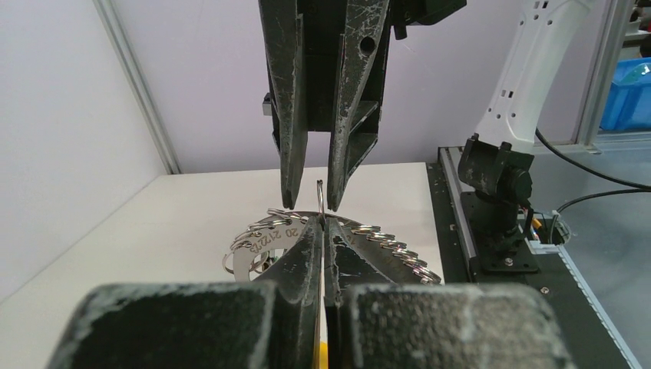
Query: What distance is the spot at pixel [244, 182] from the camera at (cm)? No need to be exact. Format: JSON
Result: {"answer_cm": 79}
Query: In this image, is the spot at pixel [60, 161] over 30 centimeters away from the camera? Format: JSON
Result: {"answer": true}
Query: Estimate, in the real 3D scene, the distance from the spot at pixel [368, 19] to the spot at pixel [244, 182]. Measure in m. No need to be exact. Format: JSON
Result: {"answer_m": 0.67}
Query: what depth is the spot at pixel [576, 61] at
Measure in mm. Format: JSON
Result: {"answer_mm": 646}
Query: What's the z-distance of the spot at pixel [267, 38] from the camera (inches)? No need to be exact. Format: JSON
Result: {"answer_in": 6}
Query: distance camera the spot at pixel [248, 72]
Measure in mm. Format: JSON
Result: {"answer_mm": 778}
